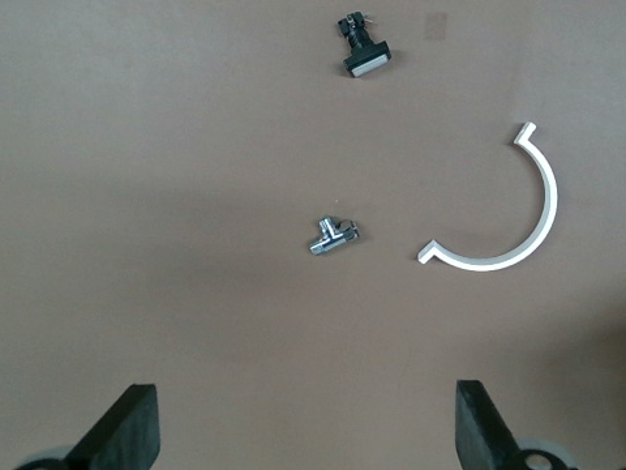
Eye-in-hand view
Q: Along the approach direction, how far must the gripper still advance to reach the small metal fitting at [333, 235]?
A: 0.416 metres
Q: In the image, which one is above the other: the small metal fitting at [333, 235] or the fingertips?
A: the small metal fitting at [333, 235]
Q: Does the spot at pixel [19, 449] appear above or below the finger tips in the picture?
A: below
